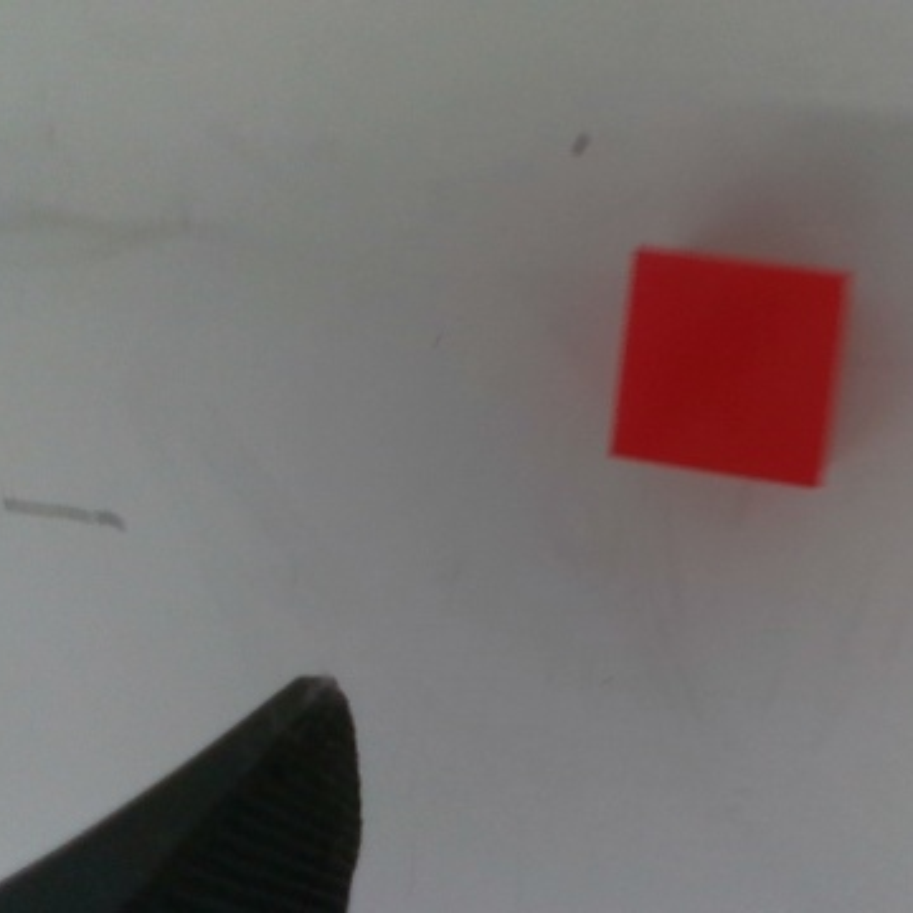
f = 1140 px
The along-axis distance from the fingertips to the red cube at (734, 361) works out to 0.141m.
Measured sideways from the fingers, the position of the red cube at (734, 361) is 0.015m to the right.
